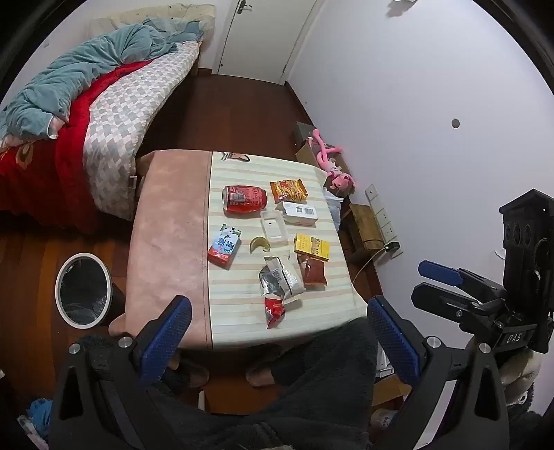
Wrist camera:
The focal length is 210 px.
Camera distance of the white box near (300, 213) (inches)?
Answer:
approx. 23.0 in
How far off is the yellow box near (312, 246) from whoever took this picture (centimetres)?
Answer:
approx. 56.8 cm
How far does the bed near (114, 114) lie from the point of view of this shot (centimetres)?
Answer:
approx. 52.5 cm
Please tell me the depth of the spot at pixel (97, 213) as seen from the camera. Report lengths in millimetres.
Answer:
approx. 636 mm
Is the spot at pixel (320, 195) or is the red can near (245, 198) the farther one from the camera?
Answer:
the spot at pixel (320, 195)
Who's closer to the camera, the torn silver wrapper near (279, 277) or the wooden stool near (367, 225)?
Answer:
the torn silver wrapper
